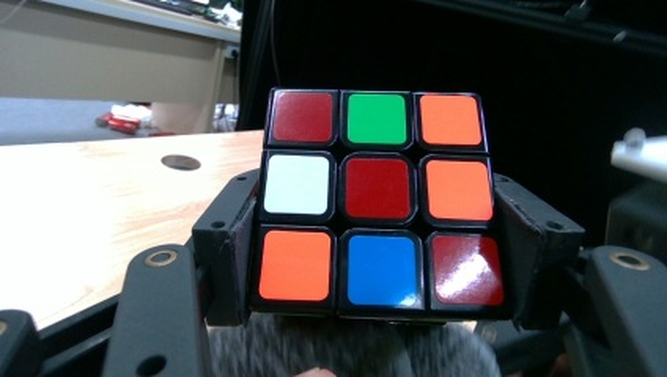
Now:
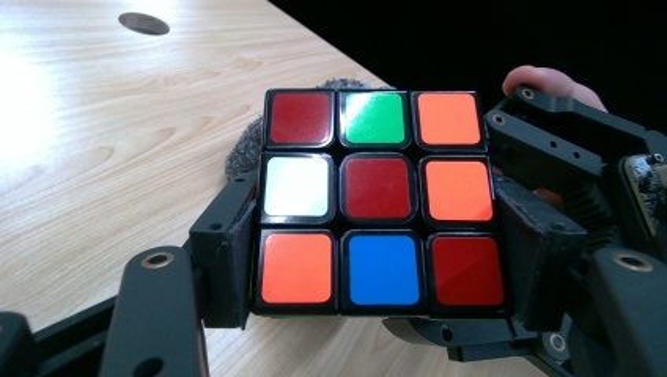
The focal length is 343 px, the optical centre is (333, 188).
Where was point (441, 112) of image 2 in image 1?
moved
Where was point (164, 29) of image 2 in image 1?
[196, 165]
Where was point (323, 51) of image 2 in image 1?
hidden
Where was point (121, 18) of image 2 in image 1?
[163, 159]
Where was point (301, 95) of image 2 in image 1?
moved
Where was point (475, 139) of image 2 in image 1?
moved
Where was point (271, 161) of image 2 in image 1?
moved
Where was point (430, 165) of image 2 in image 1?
moved
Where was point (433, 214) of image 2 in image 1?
moved
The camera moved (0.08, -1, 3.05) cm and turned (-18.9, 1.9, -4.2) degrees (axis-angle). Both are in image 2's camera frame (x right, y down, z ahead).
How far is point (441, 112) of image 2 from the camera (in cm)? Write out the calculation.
Same point in image 1: it moved, so can't triangulate
Estimated depth ≈ 9.7 cm
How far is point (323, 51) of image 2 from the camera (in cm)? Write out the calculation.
Same point in image 1: hidden, so can't triangulate
Estimated depth ≈ 50.7 cm
